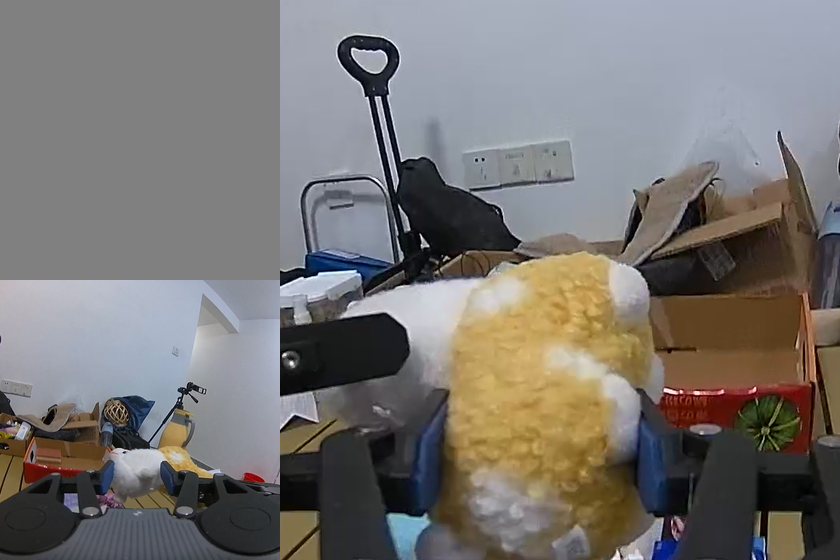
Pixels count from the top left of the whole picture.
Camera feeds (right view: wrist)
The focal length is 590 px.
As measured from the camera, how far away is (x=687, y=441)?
105 millimetres

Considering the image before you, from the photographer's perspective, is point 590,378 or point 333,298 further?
point 333,298

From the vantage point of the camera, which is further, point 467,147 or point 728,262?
point 467,147

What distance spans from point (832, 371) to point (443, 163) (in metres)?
1.030

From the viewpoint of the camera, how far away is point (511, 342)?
129mm

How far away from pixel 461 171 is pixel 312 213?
0.470m

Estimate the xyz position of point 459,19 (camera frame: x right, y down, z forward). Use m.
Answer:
(-0.226, -0.592, 1.246)

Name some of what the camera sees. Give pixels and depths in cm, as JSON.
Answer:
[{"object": "red box", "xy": [737, 392], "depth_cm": 45.7}]

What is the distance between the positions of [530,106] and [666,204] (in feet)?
1.579

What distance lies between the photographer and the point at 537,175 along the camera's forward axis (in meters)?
1.307

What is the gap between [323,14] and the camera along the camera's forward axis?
1327 millimetres

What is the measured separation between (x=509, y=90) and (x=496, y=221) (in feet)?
1.040

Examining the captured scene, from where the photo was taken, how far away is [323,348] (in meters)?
0.130

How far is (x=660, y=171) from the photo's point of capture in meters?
1.223

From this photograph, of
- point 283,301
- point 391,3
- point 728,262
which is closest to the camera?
point 283,301

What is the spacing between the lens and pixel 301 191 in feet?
4.903

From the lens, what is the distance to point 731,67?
1.115 meters

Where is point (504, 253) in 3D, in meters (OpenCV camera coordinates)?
(-0.098, -0.046, 1.043)
